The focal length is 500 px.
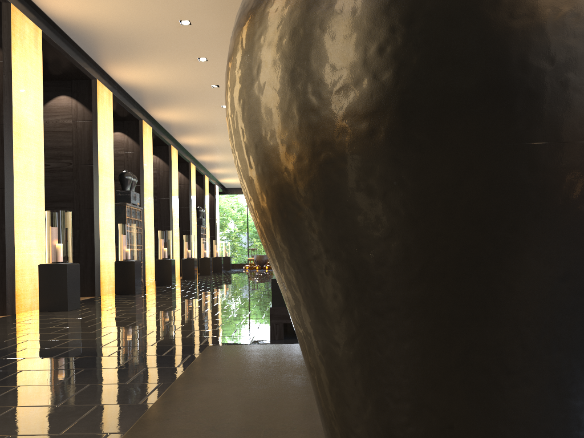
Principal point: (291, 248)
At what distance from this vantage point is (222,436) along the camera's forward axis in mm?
569

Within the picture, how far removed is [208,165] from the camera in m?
20.5

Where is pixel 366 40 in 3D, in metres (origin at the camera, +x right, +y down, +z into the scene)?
(0.03, -0.09, 0.22)

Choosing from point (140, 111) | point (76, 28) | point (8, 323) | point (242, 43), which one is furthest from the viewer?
point (140, 111)

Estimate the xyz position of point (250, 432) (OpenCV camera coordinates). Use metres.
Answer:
(-0.05, 0.21, 0.58)

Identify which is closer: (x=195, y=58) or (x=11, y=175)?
(x=11, y=175)

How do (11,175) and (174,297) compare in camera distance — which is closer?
(11,175)

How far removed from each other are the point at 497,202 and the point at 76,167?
10370 mm

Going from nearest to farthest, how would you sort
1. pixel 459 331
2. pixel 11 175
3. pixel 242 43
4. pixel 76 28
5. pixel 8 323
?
pixel 459 331
pixel 242 43
pixel 8 323
pixel 11 175
pixel 76 28

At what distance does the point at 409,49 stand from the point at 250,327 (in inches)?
193

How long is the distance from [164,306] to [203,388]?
6.80m

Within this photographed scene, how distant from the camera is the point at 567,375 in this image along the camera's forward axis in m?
0.24

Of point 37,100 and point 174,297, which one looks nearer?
point 37,100

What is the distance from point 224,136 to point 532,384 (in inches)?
624

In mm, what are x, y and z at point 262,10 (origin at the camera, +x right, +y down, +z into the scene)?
(-15, -123, 260)

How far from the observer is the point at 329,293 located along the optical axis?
268 millimetres

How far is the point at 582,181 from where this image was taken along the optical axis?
21cm

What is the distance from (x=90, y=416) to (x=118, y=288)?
796cm

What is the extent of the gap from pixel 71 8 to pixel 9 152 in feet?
7.87

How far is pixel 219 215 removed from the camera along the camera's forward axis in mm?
29773

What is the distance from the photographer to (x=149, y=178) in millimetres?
13092

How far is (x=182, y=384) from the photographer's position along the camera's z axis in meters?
0.80

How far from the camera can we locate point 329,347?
285 millimetres
